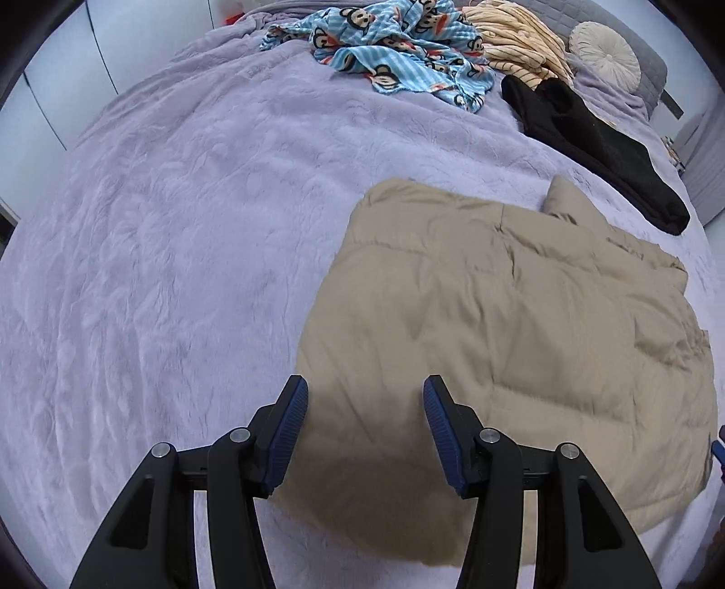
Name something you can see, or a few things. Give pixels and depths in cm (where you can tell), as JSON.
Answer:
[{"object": "beige quilted padded garment", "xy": [520, 317], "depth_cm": 13.8}, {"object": "round white cushion", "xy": [605, 45]}, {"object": "folded black garment", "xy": [597, 150]}, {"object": "lilac plush bedspread", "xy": [181, 226], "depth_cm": 21.2}, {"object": "cream striped garment", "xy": [517, 41]}, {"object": "blue monkey-print garment", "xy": [399, 49]}]

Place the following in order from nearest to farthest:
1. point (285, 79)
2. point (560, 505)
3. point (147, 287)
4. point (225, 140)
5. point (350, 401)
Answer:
point (560, 505)
point (350, 401)
point (147, 287)
point (225, 140)
point (285, 79)

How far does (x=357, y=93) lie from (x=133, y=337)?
1.179ft

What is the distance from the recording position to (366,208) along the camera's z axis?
0.626 feet

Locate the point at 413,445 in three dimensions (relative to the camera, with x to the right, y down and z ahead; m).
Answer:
(0.024, 0.067, 0.128)

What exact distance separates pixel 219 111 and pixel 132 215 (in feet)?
0.66

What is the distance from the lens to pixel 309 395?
5.29 inches

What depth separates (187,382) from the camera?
0.17m

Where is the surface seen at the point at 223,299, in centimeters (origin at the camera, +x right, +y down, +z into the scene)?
(-10.7, -0.8, 19.3)

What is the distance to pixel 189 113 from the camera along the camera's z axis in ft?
0.92

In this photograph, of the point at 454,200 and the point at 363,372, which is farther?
the point at 454,200

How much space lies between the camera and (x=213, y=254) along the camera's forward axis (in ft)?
0.67

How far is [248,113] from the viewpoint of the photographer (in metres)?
0.28

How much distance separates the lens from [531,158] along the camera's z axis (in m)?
0.27

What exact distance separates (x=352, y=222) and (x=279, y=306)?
3.09 inches

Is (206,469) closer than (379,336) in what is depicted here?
Yes

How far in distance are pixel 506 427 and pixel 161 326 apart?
246 millimetres

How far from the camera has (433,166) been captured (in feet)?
0.84
